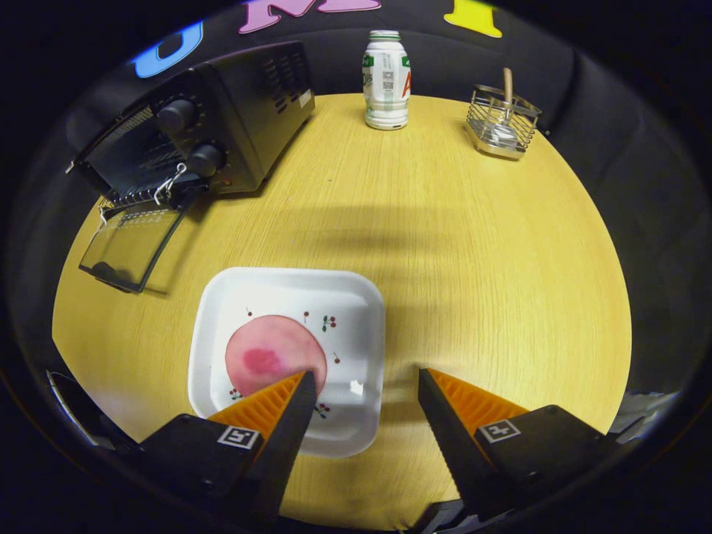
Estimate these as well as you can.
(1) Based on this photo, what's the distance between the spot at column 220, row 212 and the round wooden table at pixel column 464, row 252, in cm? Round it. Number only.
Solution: 27
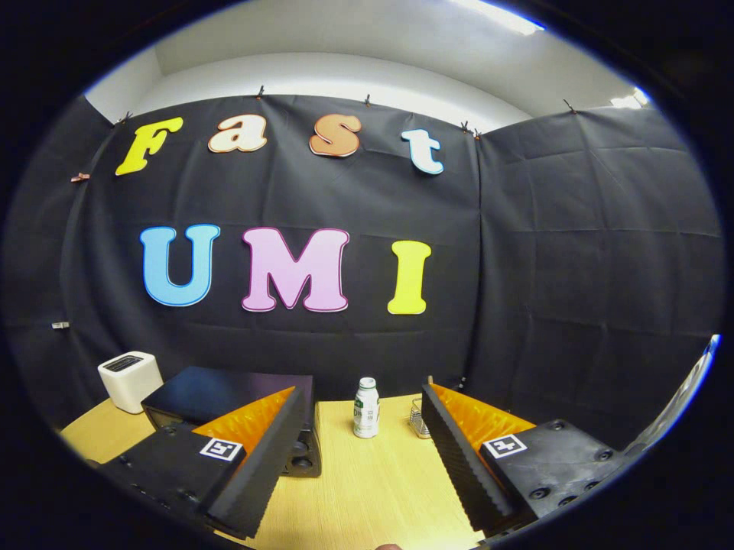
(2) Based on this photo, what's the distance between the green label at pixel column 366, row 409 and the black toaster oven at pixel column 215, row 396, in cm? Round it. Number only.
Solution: 33
